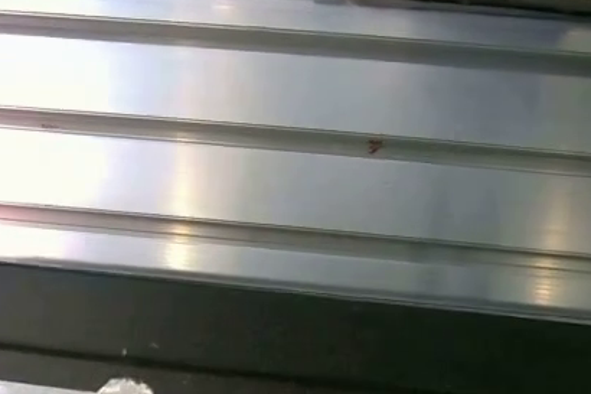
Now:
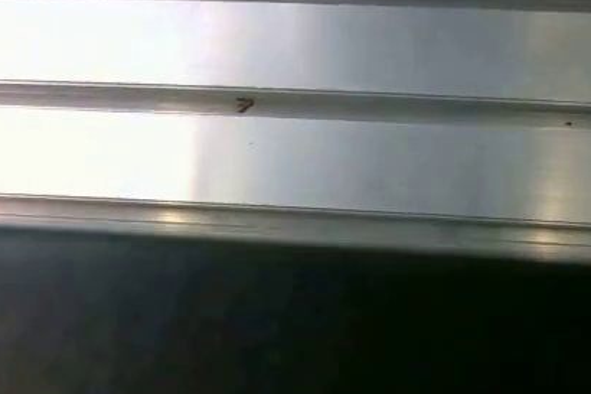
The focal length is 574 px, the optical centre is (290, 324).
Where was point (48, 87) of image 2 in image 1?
[207, 125]
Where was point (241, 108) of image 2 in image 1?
[371, 151]
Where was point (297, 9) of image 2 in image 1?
[426, 69]
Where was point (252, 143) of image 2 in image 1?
[387, 183]
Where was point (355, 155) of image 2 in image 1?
[471, 196]
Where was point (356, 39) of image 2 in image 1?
[476, 98]
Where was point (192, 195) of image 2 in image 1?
[330, 224]
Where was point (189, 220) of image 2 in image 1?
[324, 245]
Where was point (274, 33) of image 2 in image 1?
[406, 89]
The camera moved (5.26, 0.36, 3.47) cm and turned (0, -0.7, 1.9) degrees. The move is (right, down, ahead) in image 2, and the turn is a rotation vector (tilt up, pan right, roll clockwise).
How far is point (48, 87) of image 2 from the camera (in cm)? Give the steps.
In image 1: (207, 125)
Lens distortion: small
Corrected for the turn = (207, 125) rotated by (0, 0.7, -1.9) degrees = (208, 128)
Shift in x = 208 - 48 = 160 px
Pixels from centre = 208 - 290 = -82 px
Depth = (focal length × move right - pixels from centre × move ahead) / shift = (574 × 5.26 - (-82) × 3.47) / 160 = (3019.24 - (-284.54)) / 160 = 3303.78 / 160 = 20.6 cm
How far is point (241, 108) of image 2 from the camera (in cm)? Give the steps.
In image 1: (371, 151)
Lens distortion: small
Corrected for the turn = (371, 151) rotated by (0, 0.7, -1.9) degrees = (372, 148)
Shift in x = 372 - 241 = 131 px
Pixels from centre = 372 - 290 = 82 px
Depth = (focal length × move right - pixels from centre × move ahead) / shift = (574 × 5.26 - 82 × 3.47) / 131 = (3019.24 - 284.54) / 131 = 2734.7 / 131 = 20.9 cm
